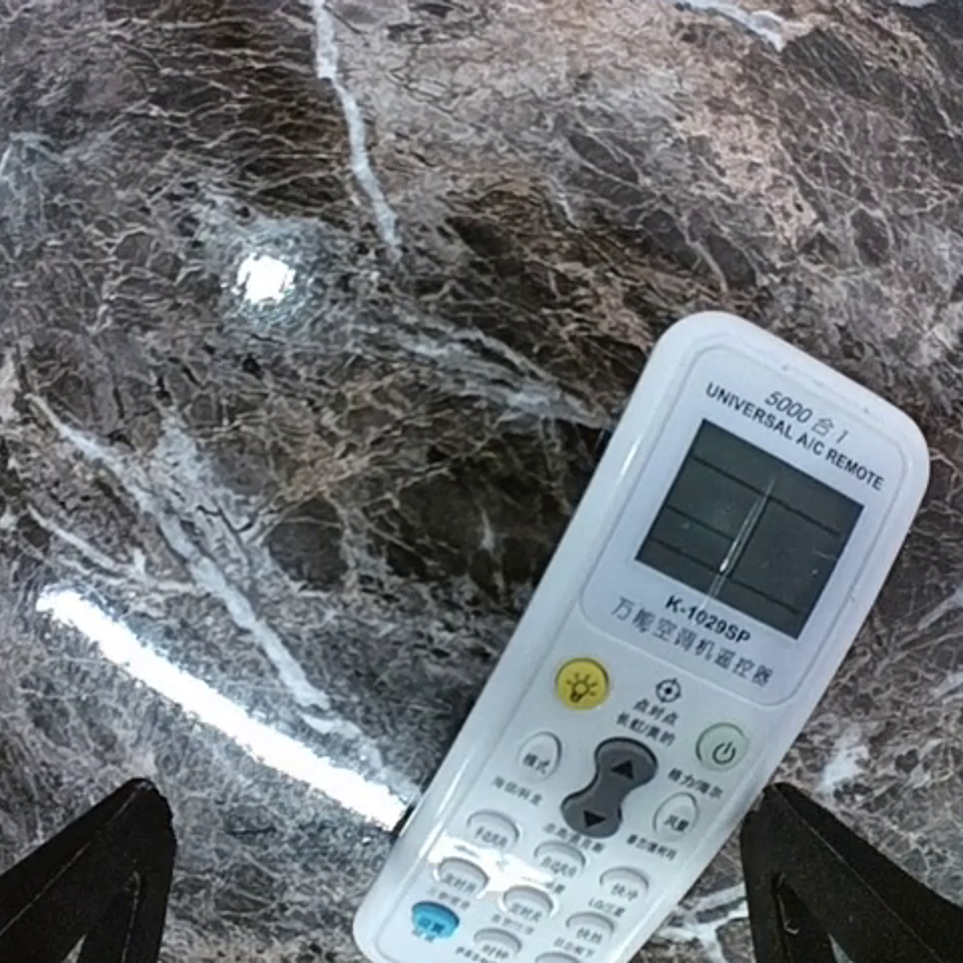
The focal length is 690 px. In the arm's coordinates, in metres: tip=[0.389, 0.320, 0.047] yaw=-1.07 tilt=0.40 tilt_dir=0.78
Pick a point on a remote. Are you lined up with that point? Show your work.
Remote: pixel (703, 600)
Where the gripper would land: (467, 803)
Error right in the picture ~ 0.035 m
Error up in the picture ~ 0.035 m
Picture right, in the arm's axes = (cos(yaw), sin(yaw)) = (cos(-1.07), sin(-1.07)) = (0.480, -0.877)
Picture up, in the arm's axes = (-sin(yaw), cos(yaw)) = (0.877, 0.480)
Move = error right * picture right + error up * picture up = 0.035 * (0.480, -0.877) + 0.035 * (0.877, 0.480) = (0.047, -0.014) m
Target = tip + move = (0.389, 0.320) + (0.047, -0.014) = (0.436, 0.306) m
Length of the move = sqrt(0.047**2 + (-0.014)**2) = 0.049 m
Lined up (within 0.02 m)? 0.049 >= 0.02, so no
